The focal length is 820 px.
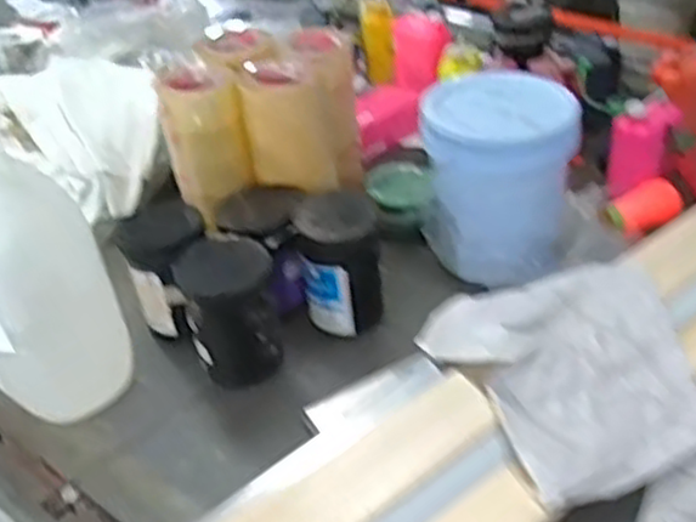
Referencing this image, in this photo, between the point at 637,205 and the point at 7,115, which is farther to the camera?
the point at 7,115

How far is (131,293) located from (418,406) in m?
0.428

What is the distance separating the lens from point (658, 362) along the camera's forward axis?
36.33 inches

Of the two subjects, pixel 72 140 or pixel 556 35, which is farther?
pixel 556 35

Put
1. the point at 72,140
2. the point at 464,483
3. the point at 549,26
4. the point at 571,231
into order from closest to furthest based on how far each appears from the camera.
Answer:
the point at 464,483
the point at 571,231
the point at 72,140
the point at 549,26

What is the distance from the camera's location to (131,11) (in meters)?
1.686

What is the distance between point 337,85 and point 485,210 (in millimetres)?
274

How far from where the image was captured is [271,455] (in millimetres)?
929

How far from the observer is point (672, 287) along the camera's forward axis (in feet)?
3.823

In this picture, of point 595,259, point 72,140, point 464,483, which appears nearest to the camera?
point 464,483

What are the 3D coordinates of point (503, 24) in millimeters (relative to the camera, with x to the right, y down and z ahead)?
(259, -387, 1368)

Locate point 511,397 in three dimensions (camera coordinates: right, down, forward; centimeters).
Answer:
(18.0, 15.0, 87.5)

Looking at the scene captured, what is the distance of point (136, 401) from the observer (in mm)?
1037

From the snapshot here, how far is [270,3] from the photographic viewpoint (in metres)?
1.931

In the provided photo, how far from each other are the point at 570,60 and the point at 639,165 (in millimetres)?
219

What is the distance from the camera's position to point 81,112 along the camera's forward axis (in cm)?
129.8

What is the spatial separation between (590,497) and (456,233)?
0.418 m

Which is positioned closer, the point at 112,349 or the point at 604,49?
the point at 112,349

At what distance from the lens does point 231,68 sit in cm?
109.7

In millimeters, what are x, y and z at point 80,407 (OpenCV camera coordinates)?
(-304, 169, 959)

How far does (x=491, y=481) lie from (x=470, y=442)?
49mm

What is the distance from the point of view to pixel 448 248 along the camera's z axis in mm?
1113

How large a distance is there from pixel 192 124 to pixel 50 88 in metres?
0.367
